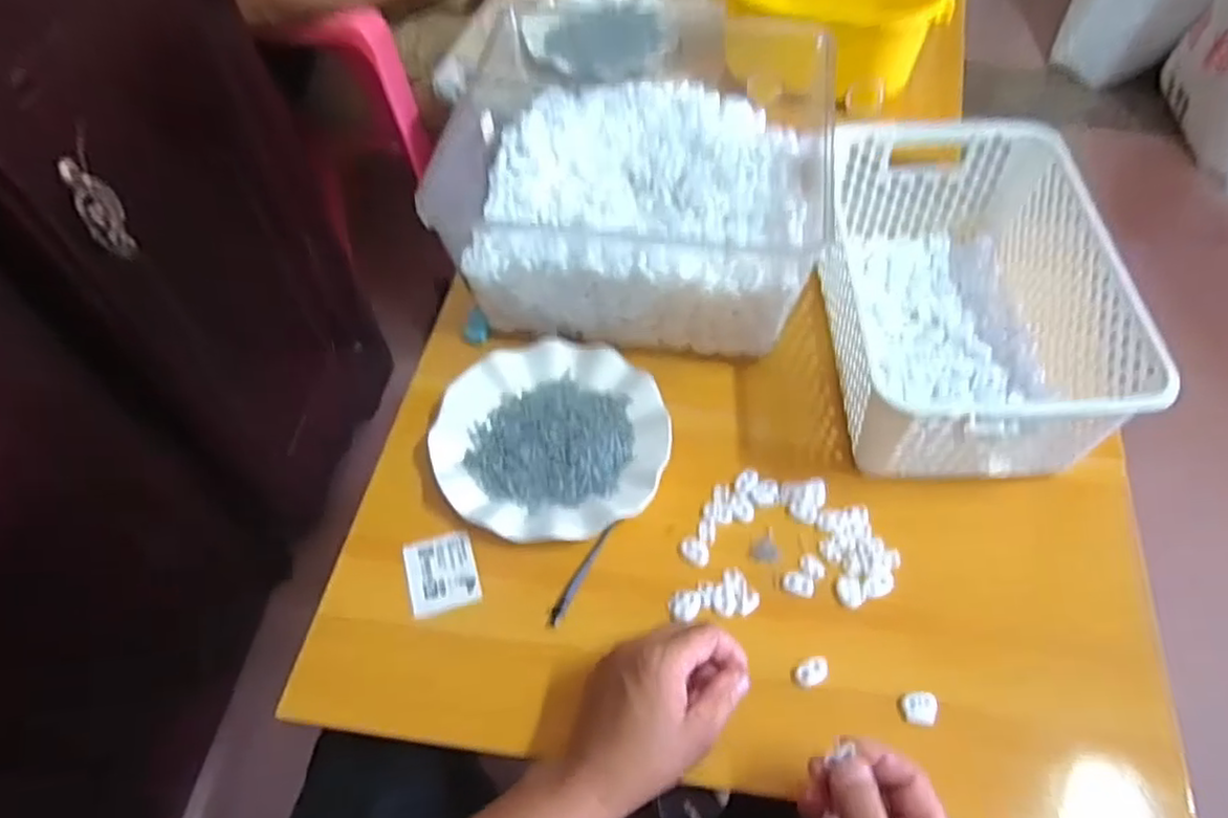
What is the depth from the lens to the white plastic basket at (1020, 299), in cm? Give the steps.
Edges: (830, 340), (1165, 342)
Actual size across the line of sight ≈ 27.8 cm
Apparent size = √((1165 − 830)² + (342 − 340)²) = 335 px
Focal length ≈ 720 px
Depth = focal length × actual size ÷ apparent size = 720 × 27.8 ÷ 335 = 59.7 cm
